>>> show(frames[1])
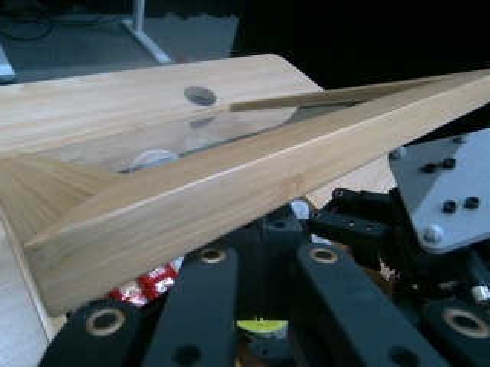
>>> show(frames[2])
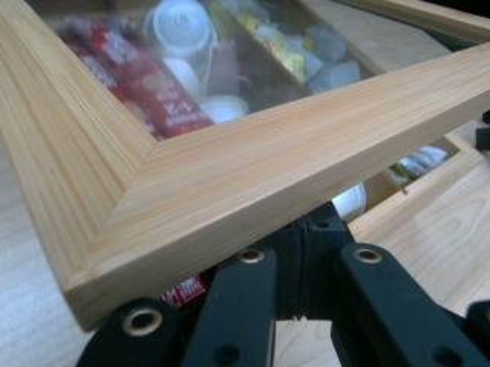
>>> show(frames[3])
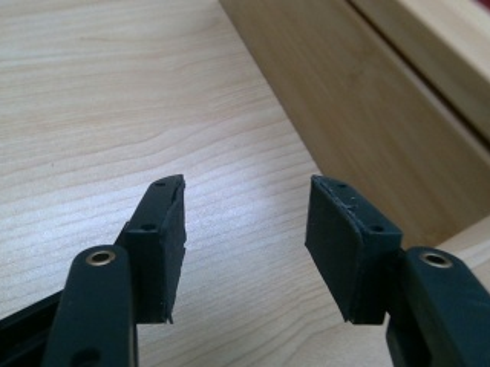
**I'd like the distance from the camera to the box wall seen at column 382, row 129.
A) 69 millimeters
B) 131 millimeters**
B

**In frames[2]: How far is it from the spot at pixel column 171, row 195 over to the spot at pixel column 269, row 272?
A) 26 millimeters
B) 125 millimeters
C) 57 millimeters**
A

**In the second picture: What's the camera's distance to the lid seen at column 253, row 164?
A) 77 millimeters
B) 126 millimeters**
A

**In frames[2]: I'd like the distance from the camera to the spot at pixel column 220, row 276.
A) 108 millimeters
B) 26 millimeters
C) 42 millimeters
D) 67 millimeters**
D

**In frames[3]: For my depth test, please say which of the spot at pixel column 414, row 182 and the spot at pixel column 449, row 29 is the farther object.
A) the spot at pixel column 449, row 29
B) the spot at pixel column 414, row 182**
B

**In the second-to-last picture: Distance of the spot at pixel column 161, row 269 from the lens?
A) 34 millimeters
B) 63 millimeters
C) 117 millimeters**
B

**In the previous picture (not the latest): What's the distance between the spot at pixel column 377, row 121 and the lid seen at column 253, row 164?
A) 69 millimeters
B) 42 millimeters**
B

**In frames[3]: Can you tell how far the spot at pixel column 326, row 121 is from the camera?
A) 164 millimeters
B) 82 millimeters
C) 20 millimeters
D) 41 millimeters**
A

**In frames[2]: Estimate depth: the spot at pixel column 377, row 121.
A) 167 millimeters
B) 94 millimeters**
B

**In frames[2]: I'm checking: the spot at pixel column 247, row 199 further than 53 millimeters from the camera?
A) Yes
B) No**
A

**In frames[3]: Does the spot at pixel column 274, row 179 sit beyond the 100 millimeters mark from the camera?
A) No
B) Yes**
B

